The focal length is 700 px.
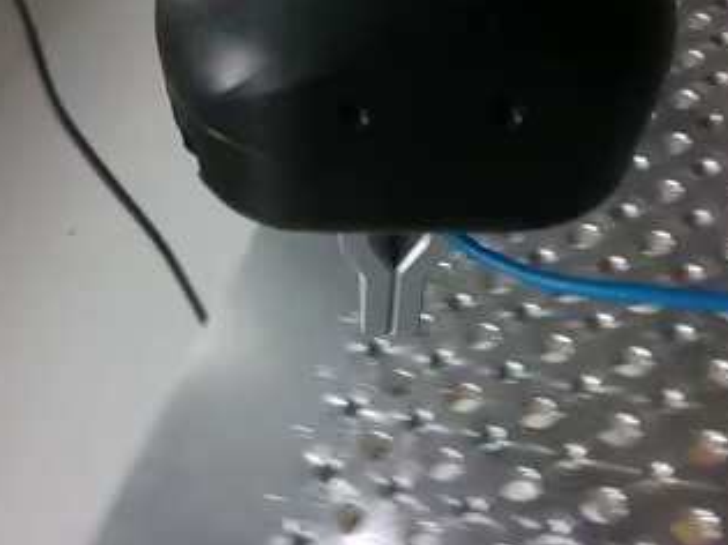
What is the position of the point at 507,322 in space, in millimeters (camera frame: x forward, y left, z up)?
(208, -42, -15)

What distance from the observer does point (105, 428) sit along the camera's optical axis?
223 millimetres

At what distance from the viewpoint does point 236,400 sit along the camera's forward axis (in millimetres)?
215

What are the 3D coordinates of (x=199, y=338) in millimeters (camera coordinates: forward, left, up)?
(235, 55, -22)

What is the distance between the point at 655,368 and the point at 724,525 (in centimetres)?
4.2

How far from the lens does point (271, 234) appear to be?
25.3 cm

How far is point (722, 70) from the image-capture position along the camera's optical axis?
0.243 metres

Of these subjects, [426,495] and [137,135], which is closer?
[426,495]

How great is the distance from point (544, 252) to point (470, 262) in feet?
0.074

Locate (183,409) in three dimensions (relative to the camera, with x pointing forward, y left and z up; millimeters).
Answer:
(219, 57, -43)

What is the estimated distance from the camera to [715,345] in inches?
7.43

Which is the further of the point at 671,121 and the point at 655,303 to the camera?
the point at 671,121

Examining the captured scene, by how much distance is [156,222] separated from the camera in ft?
0.902

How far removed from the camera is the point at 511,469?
18.2 cm

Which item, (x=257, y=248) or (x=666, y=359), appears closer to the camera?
(x=666, y=359)

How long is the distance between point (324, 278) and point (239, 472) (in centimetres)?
7.0

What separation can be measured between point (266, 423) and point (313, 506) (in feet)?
0.100

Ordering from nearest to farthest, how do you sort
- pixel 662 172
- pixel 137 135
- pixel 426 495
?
pixel 426 495 < pixel 662 172 < pixel 137 135

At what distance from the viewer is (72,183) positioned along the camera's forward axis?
0.998ft

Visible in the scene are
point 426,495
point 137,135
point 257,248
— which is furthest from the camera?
point 137,135

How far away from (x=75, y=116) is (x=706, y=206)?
274 millimetres

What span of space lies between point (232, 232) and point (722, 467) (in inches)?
6.84

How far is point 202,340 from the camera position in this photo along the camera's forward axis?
0.233 meters
